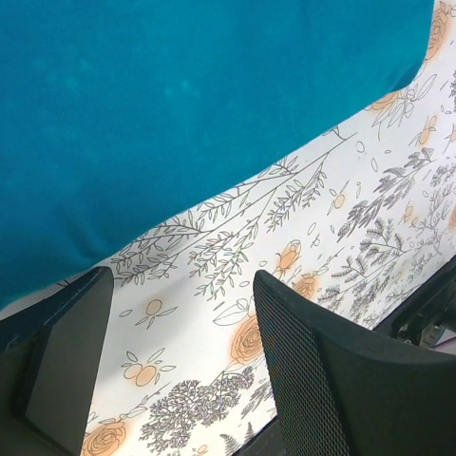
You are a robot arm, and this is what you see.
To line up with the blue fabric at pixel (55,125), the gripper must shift left.
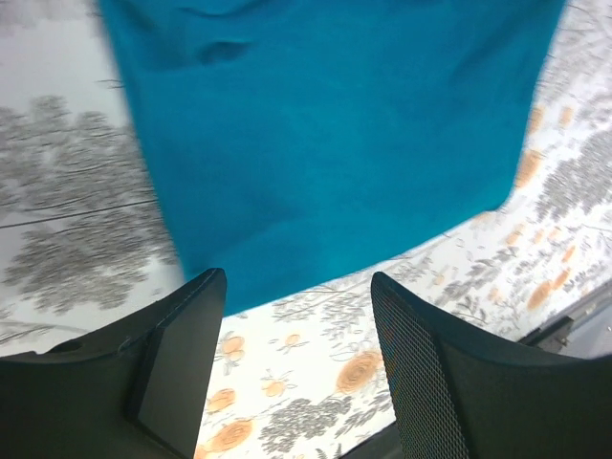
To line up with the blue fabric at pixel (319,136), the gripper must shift right.
